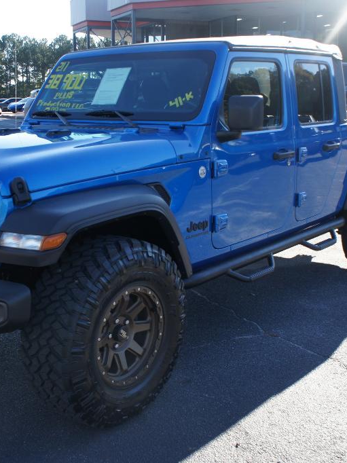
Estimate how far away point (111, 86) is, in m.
4.008
